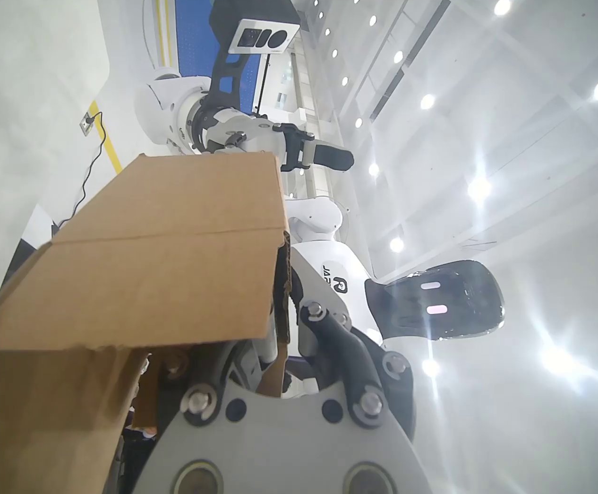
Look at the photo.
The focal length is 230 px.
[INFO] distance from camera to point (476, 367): 326.8 cm.
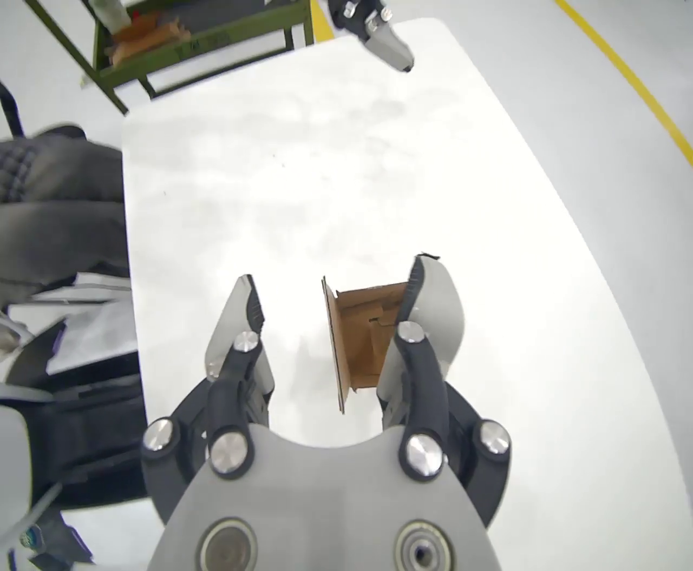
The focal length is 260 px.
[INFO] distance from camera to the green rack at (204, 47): 65.4 cm.
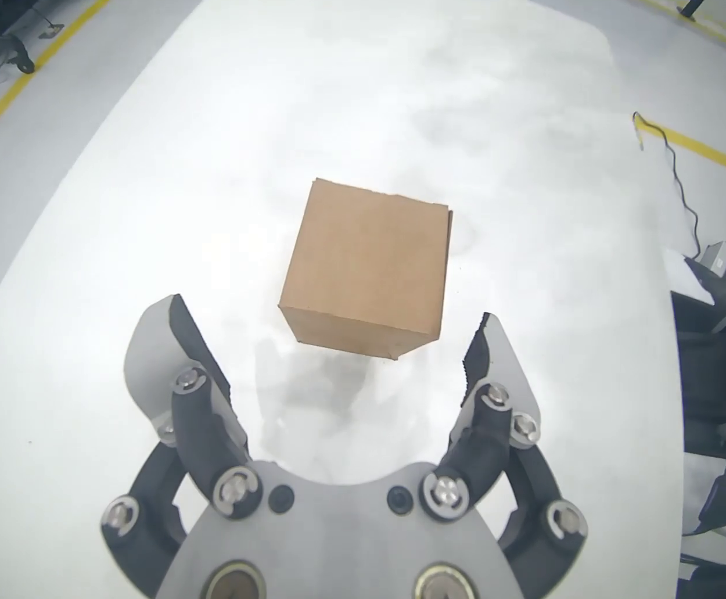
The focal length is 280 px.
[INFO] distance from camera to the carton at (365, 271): 14.3 cm.
